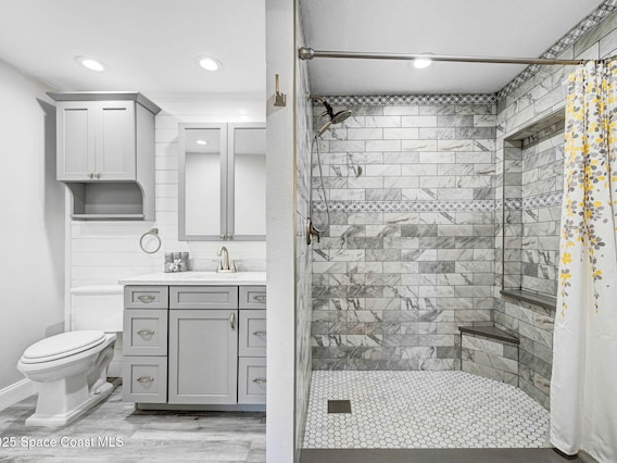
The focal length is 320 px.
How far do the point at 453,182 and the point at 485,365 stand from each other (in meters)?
1.60

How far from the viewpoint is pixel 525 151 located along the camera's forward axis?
104 inches

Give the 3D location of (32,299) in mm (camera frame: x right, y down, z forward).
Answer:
(-2252, 554, 2724)

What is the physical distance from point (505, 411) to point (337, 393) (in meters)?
1.17

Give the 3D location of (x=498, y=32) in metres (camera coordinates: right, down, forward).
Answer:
(1.22, -1.28, 1.99)

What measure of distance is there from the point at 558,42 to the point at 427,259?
5.89 feet

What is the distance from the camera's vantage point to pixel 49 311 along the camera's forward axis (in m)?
2.86

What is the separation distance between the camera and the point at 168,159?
300cm

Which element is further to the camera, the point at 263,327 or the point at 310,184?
the point at 310,184

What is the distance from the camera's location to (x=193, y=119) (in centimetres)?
302

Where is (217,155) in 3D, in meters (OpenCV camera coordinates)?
(-0.79, -0.66, 2.84)

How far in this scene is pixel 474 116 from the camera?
280 cm

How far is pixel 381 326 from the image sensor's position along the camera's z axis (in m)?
2.84

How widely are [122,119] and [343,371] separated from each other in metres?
2.87

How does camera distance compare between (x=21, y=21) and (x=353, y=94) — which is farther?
(x=353, y=94)

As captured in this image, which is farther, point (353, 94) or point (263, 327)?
point (353, 94)

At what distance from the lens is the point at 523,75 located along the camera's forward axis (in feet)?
7.98

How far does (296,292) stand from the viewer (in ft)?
4.96

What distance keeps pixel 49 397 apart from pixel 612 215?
3551mm

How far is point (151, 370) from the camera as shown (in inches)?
92.4

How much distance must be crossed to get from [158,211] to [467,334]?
298 centimetres
